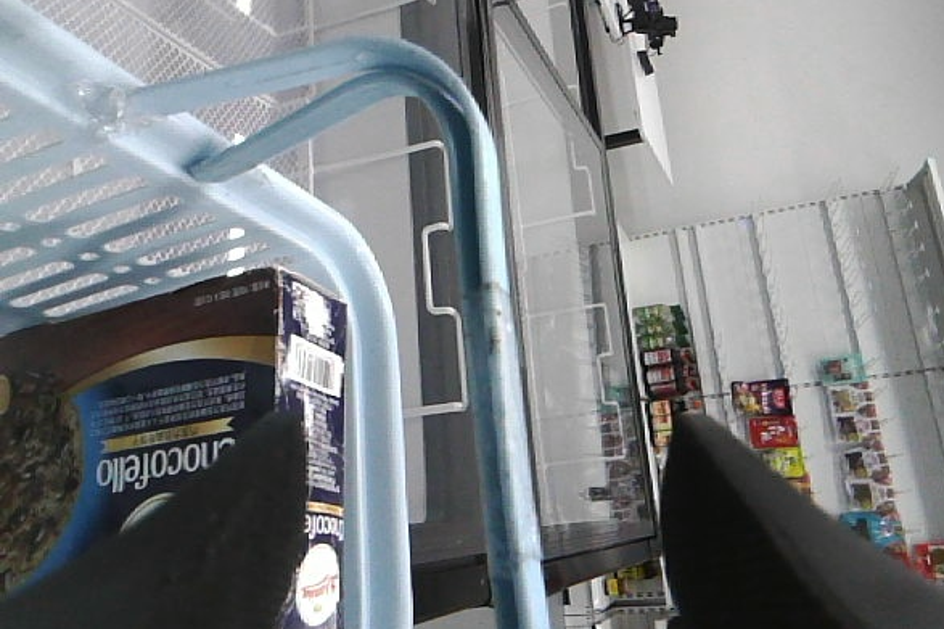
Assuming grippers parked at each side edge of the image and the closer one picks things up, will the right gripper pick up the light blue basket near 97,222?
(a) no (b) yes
a
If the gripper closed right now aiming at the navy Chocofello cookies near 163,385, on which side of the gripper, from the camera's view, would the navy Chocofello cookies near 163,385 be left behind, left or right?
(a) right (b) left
b
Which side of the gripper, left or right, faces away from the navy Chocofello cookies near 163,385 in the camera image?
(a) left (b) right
b
